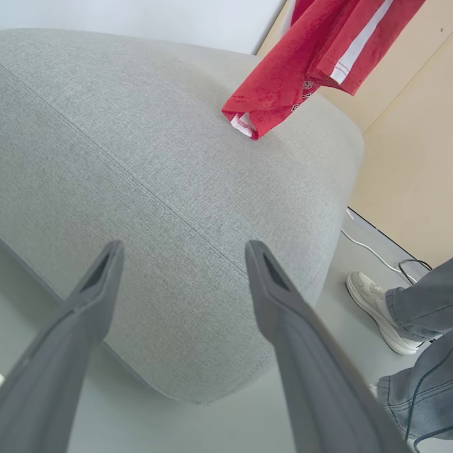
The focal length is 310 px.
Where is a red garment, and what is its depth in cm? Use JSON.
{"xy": [283, 82], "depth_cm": 37.6}
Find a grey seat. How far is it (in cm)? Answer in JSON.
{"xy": [132, 188], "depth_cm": 31.8}
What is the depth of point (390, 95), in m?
1.218
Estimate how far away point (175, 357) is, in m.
0.350
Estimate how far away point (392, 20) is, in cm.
31.1
